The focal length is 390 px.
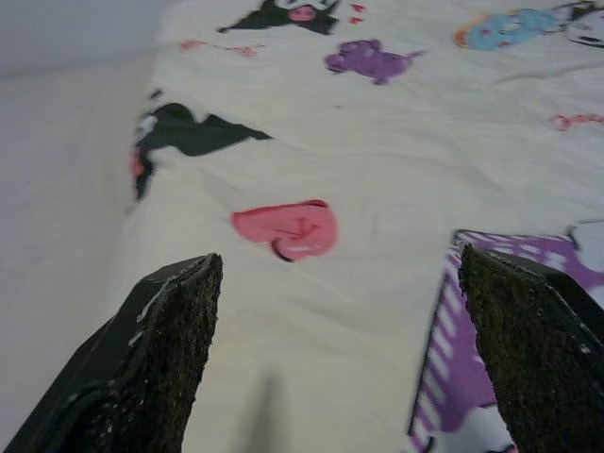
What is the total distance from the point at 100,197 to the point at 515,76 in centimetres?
45.1

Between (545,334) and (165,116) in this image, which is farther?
(165,116)

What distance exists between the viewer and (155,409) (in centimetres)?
6.6

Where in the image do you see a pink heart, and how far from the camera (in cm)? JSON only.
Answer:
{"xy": [288, 228], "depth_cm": 27.2}

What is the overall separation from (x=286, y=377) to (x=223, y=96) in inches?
12.62

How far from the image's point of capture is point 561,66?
15.26 inches

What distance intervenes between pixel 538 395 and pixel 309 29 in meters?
0.607

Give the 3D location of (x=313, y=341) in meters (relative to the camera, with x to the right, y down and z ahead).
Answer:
(0.005, 0.067, 0.225)

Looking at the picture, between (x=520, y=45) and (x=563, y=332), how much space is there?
48.3 centimetres

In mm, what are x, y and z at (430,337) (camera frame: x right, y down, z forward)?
(70, 62, 213)

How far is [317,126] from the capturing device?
35.9cm

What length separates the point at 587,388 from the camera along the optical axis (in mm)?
60

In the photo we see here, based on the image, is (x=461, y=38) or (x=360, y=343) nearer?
(x=360, y=343)

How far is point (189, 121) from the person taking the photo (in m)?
0.396

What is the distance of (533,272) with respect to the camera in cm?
7.7

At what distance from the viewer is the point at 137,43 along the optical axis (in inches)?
32.81

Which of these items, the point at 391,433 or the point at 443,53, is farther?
the point at 443,53

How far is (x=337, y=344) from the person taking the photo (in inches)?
8.72
